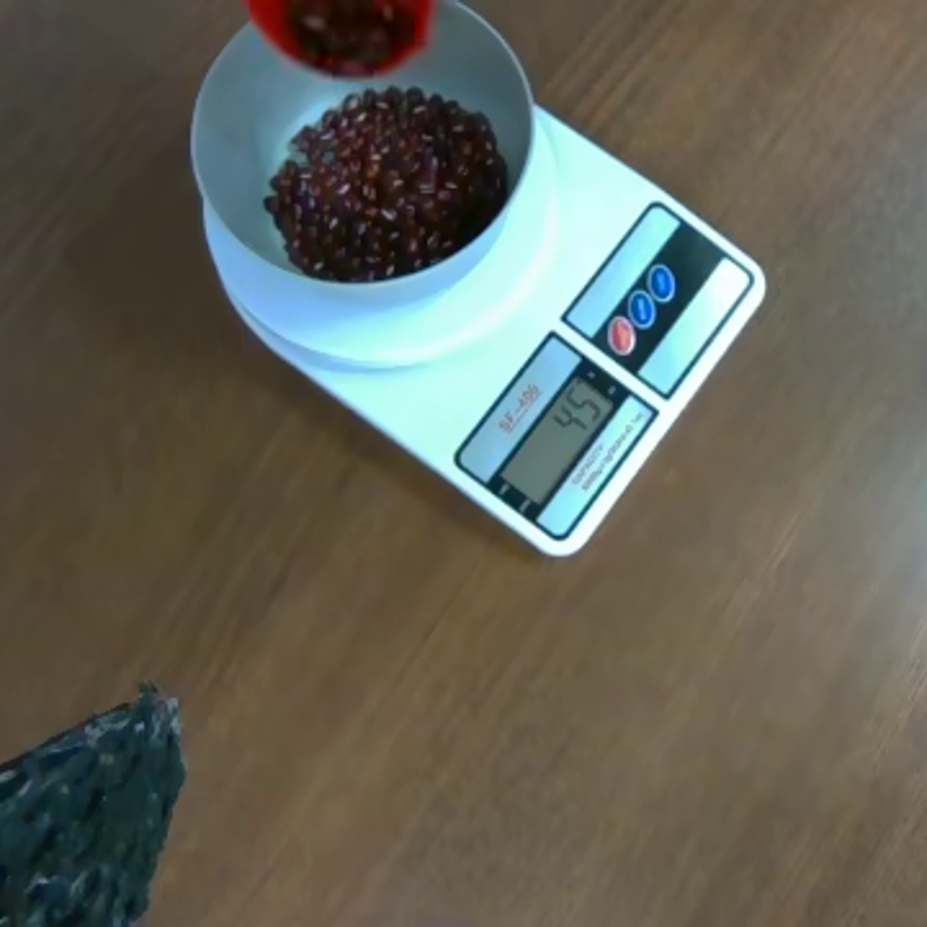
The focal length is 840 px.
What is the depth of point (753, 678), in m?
0.34
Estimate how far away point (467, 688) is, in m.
0.34
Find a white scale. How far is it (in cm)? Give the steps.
Position in the image: (524, 377)
Edges: (367, 418), (577, 135)
Apparent size = √((577 − 367)² + (418 − 135)²) = 352 px
True size ≈ 15.2 cm
Distance = focal length × true size / apparent size = 840 × 15.2 / 352 = 36.3 cm
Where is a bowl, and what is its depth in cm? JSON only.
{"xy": [266, 99], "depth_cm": 32.0}
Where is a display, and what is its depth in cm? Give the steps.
Position in the image: (583, 408)
Edges: (519, 491), (595, 390)
Apparent size = √((595 − 519)² + (491 − 390)²) = 126 px
True size ≈ 5.2 cm
Distance = focal length × true size / apparent size = 840 × 5.2 / 126 = 34.7 cm
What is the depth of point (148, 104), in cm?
38.9
